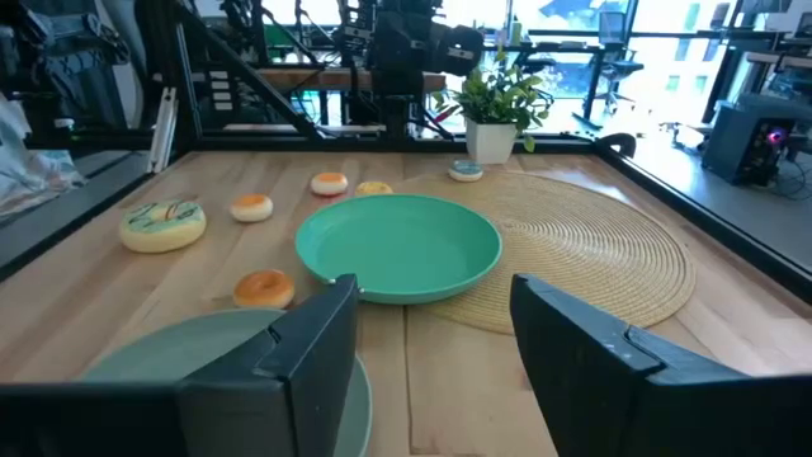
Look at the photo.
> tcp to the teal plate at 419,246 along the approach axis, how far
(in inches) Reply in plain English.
The forward offset of the teal plate at 419,246 from the gripper's fingertips along the gripper's axis is 11.7 inches.
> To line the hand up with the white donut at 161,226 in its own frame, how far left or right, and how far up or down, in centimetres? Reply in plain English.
To line the gripper up with the white donut at 161,226 in its own frame, it should move 25.6 centimetres left and 8.8 centimetres down.
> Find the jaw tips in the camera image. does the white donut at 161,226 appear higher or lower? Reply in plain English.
The white donut at 161,226 is higher in the camera image.
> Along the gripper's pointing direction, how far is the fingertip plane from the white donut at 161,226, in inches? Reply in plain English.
The along-axis distance from the fingertips to the white donut at 161,226 works out to 11.6 inches.
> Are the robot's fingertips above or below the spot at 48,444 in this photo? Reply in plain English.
In the photo, the robot's fingertips are above the spot at 48,444.
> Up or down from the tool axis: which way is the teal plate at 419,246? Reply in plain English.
In gripper coordinates, pointing straight at the teal plate at 419,246 requires the gripper to move down.
